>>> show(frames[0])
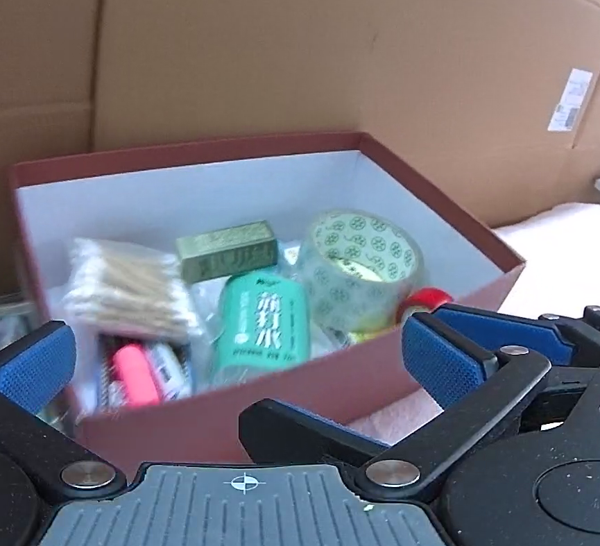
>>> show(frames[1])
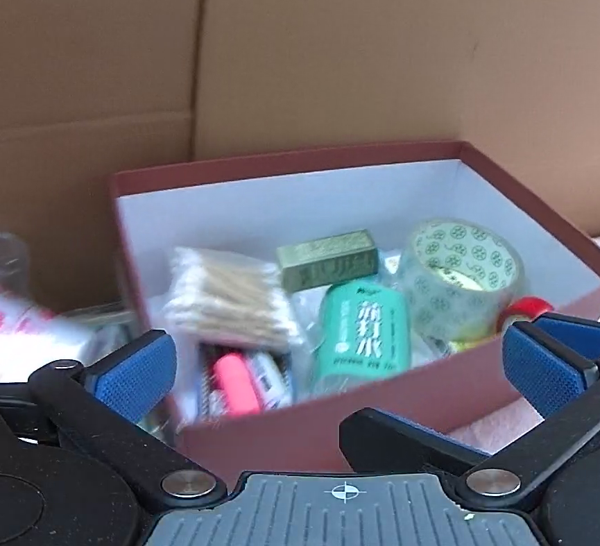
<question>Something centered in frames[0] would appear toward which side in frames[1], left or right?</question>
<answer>Right</answer>
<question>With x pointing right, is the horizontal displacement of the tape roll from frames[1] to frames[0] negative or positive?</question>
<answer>Negative</answer>
